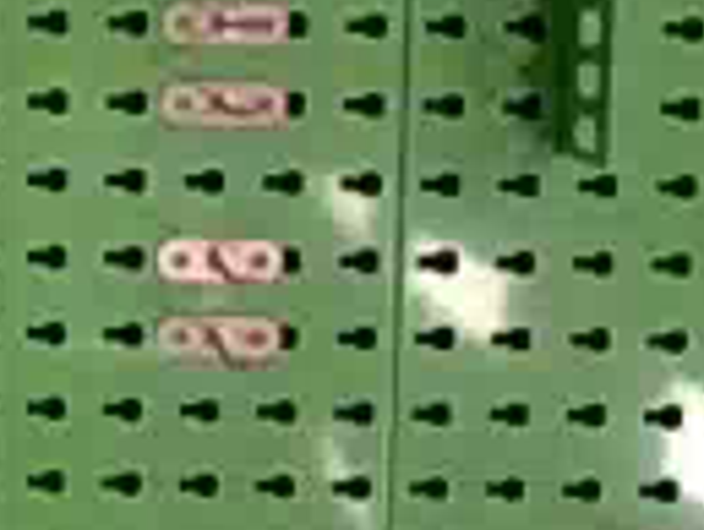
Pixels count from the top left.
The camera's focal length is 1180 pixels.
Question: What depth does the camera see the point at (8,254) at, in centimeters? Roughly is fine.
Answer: 73 centimeters, roughly.

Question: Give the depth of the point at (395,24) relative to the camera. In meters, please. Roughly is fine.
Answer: That's 0.76 meters.

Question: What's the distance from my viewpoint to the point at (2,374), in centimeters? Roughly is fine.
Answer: Approximately 75 centimeters.

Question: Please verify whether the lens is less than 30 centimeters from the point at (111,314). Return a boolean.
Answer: False

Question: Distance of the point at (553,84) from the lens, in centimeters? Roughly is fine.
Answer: Estimated at 77 centimeters.

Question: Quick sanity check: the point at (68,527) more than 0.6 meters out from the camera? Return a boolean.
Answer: True

